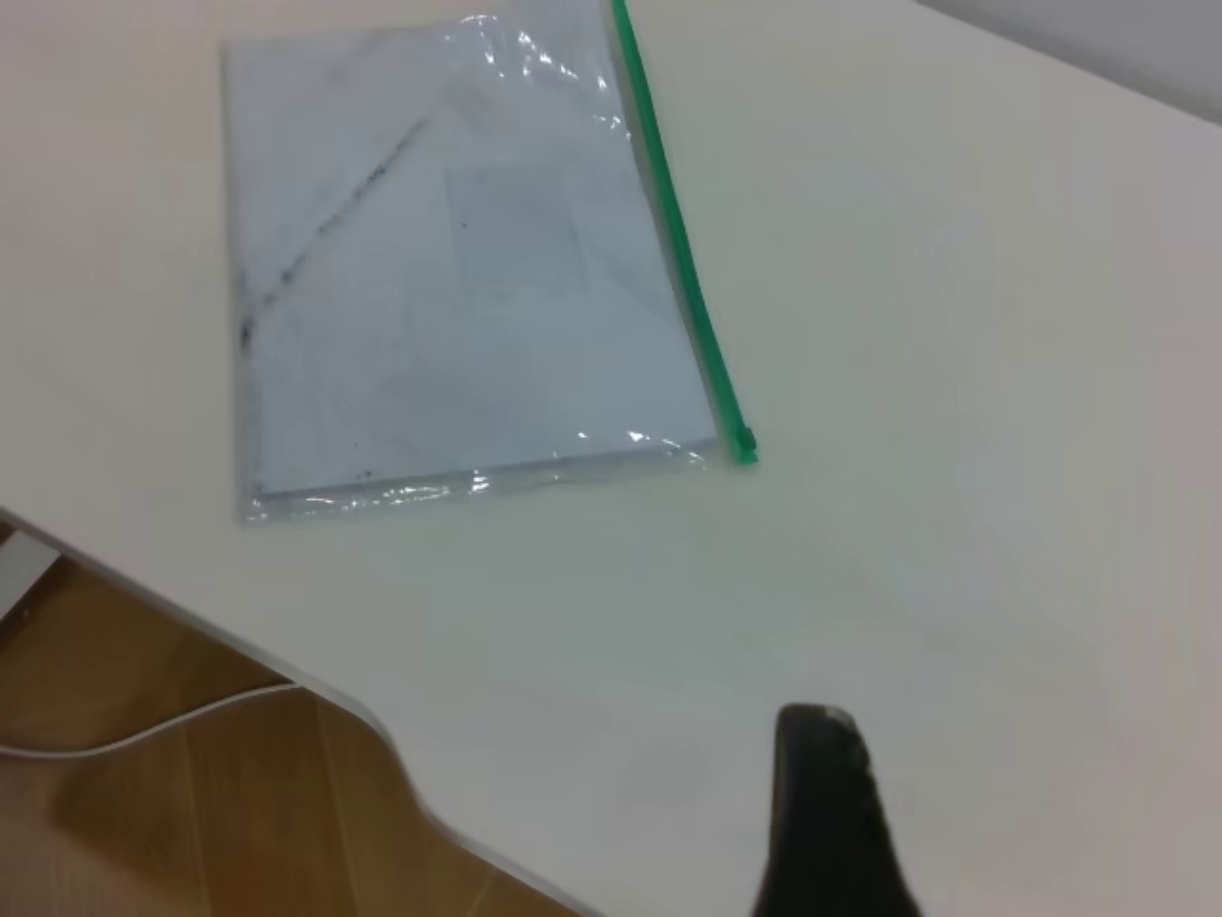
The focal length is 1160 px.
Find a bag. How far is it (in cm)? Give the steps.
Location: (461, 287)
Edges: (233, 283), (654, 223)
Size in pixels = sqrt((654 - 233)^2 + (283 - 223)^2) = 425 px
Real size ≈ 21.9 cm
Distance from the camera = focal length * real size / size in pixels = 1160 * 21.9 / 425 = 59.8 cm
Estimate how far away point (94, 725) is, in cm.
128.2
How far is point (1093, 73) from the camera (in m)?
0.73
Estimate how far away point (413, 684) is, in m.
0.48
